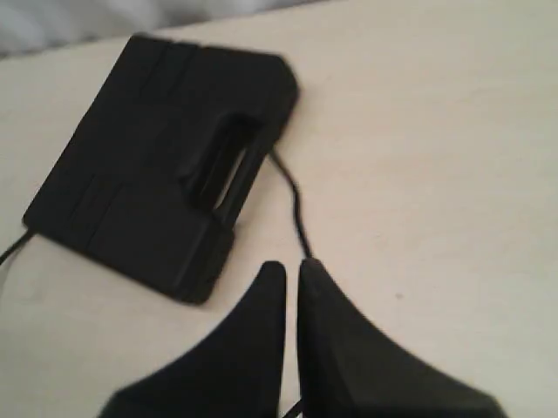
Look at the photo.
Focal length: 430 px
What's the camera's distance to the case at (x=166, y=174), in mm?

403 mm

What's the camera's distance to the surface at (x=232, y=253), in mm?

419 mm

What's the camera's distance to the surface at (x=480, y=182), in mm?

382 mm

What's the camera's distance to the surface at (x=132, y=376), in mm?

394 mm

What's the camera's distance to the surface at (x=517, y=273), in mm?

341 mm

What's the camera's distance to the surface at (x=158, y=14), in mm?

597 mm

